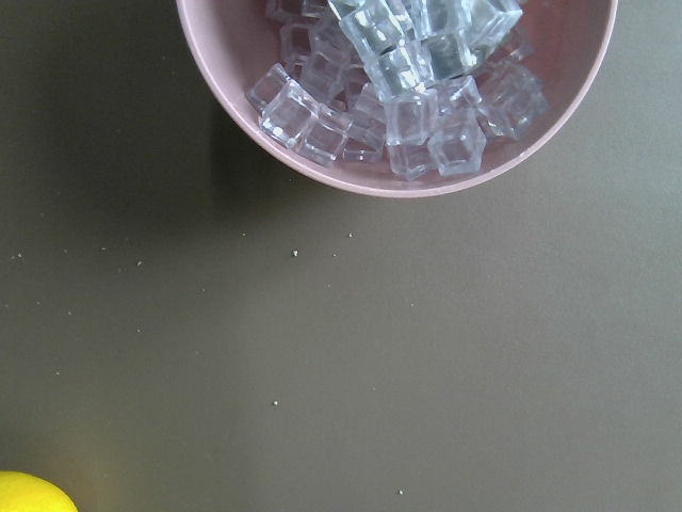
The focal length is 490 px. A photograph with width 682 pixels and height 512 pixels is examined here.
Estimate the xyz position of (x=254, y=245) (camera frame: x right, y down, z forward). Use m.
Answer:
(-0.057, -0.006, 0.318)

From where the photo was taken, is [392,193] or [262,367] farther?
[262,367]

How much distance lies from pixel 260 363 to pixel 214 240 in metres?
0.09

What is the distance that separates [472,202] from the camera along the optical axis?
32.7 cm

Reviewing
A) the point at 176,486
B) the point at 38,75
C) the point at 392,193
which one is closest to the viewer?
the point at 392,193

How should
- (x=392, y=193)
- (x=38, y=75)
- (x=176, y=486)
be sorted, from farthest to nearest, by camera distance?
(x=176, y=486) > (x=38, y=75) > (x=392, y=193)

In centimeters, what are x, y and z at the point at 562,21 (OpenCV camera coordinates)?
(11.5, -12.2, 25.8)

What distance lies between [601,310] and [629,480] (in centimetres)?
12.6

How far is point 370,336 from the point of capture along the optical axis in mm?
329

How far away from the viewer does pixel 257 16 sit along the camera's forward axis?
282mm

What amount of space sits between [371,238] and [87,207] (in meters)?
0.18

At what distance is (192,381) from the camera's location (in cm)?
32.3

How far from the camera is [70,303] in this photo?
0.31 metres

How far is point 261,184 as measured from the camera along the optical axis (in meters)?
0.32

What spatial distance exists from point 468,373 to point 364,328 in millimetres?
78

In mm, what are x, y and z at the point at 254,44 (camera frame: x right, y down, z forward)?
(-50, -119, 279)

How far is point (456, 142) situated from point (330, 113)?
7.0 centimetres

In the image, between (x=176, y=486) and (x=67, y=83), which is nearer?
(x=67, y=83)

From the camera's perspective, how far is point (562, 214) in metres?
0.33

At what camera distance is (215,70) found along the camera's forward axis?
0.734 ft

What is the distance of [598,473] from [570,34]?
0.956 ft

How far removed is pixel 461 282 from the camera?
330 mm

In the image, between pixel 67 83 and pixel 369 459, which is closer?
pixel 67 83
